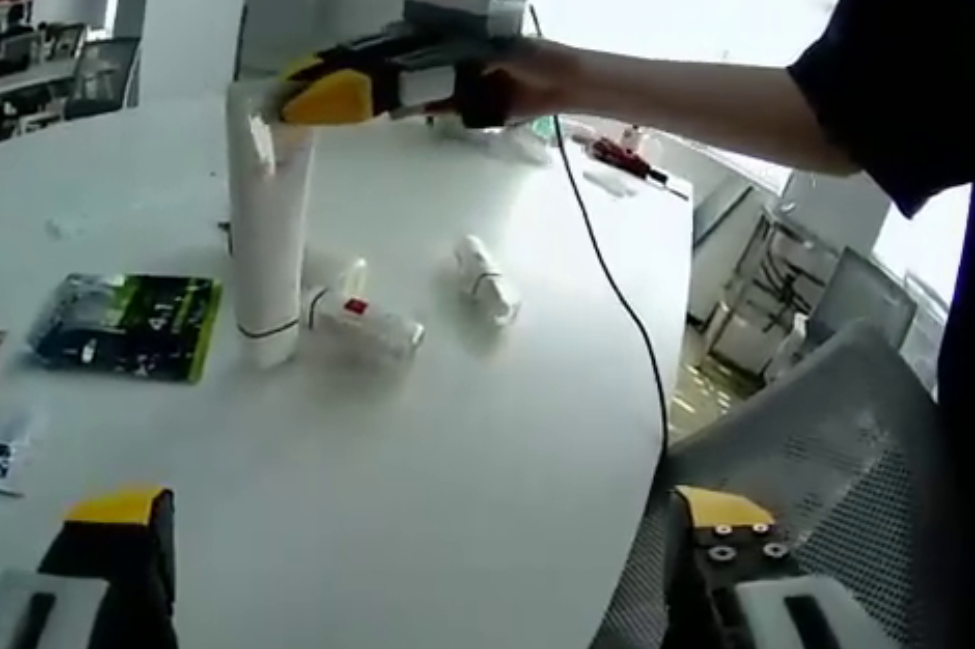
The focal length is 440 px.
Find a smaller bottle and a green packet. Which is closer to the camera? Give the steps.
Smaller bottle: pixel (378, 334), depth ≈ 31.1 cm
Green packet: pixel (123, 324), depth ≈ 27.5 cm
Depths: 27.5 < 31.1
Answer: green packet
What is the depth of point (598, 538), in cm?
22.4
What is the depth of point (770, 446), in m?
0.206
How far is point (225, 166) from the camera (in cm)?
57.2
